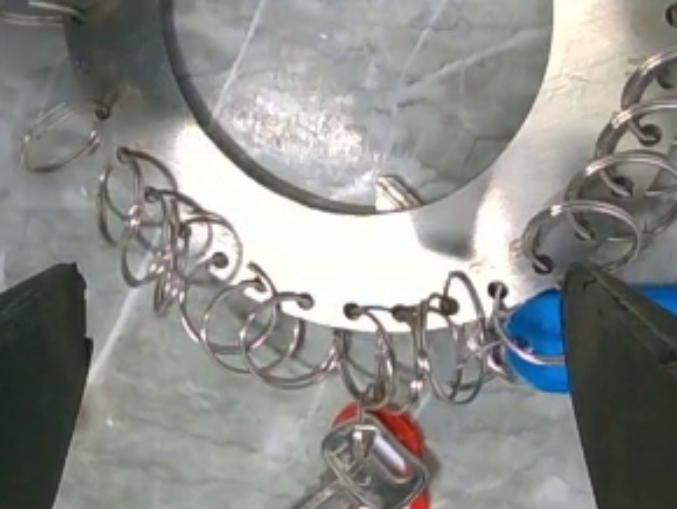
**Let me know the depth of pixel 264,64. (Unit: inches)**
7.8 in

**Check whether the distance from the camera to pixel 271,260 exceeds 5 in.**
yes

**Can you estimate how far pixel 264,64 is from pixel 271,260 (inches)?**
1.8 in

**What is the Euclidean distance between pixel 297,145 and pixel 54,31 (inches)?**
2.6 in

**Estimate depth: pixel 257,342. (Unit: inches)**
8.9 in

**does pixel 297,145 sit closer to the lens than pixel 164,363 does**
yes

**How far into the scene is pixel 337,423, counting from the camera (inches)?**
8.8 in

